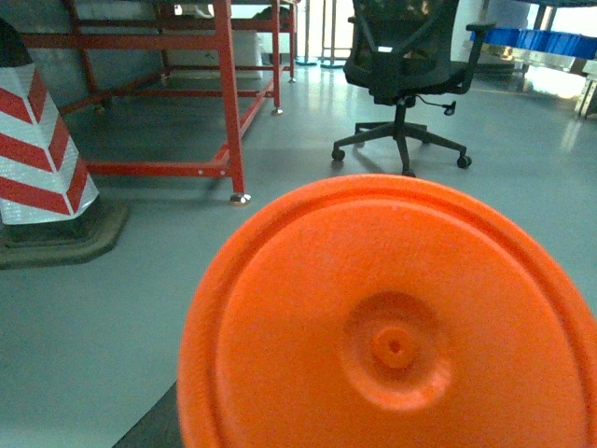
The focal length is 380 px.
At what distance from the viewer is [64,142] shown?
114.6 centimetres

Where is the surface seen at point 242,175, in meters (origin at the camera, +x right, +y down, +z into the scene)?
(-0.238, -0.226, 1.418)

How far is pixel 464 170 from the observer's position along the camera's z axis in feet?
5.935

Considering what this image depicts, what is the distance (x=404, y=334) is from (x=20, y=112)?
1.256 m

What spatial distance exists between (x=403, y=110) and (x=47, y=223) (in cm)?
155.2

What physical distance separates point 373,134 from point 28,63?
1371 millimetres

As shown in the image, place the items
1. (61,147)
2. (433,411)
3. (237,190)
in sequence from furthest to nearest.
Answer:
(237,190) > (61,147) > (433,411)

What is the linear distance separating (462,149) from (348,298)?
195.3 cm

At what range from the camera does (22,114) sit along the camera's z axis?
1.005 metres

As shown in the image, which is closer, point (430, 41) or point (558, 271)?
point (558, 271)

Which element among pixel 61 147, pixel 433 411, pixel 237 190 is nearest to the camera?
pixel 433 411

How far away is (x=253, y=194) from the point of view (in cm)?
154.0

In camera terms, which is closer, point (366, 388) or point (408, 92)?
point (366, 388)

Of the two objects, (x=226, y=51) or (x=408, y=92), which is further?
(x=408, y=92)

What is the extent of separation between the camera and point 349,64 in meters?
1.724

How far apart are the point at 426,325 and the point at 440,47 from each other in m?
1.670

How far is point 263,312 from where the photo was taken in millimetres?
82

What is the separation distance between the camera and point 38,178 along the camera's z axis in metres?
1.068

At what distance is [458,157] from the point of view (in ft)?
6.479

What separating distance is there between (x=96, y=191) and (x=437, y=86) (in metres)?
1.391

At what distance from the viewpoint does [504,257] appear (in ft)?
0.263

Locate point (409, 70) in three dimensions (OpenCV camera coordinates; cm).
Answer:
(42.7, -68.6, 155.0)

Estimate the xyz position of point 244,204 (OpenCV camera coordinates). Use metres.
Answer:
(-0.234, -0.121, 1.463)
